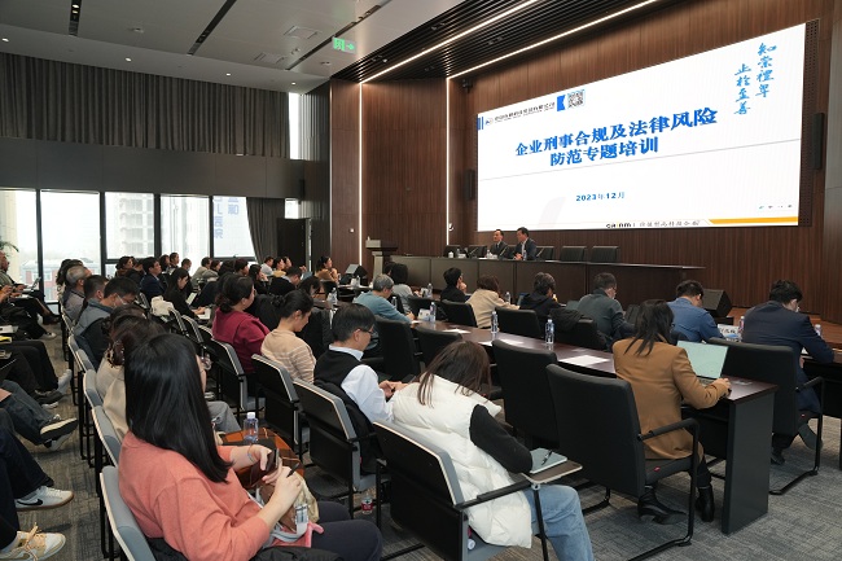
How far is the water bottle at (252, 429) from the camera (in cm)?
242.7
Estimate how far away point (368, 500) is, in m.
3.40
